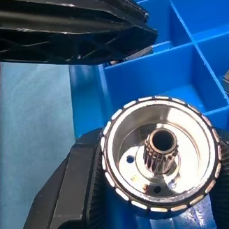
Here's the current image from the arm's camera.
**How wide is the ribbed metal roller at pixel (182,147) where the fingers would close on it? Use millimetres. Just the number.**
35

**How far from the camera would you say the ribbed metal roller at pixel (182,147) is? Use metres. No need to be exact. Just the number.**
0.08

